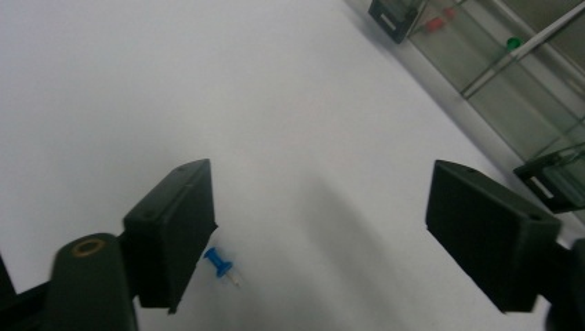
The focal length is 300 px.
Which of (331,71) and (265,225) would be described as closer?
(265,225)

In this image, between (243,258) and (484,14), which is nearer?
(243,258)

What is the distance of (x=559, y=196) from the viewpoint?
137 mm

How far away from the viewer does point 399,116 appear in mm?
165

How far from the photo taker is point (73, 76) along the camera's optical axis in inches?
6.82

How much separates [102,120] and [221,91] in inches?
2.68

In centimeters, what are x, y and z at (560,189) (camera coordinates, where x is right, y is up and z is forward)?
(12.0, -1.1, 13.3)

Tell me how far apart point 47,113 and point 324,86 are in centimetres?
15.7

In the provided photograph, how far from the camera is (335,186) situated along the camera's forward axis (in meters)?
0.156

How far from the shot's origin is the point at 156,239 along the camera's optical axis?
65 mm

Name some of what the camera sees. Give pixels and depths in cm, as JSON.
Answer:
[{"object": "small blue push pin", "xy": [221, 264], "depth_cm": 14.4}, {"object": "box", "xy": [524, 76], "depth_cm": 12.4}]

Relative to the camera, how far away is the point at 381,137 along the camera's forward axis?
16.2cm

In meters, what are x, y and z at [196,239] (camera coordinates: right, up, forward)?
(-0.027, -0.021, 0.085)

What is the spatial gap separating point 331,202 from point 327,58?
83 millimetres

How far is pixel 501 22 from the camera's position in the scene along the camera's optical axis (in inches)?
6.97

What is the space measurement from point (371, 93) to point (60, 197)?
0.581 ft

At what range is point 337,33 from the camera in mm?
178

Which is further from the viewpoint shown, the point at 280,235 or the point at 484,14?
the point at 484,14
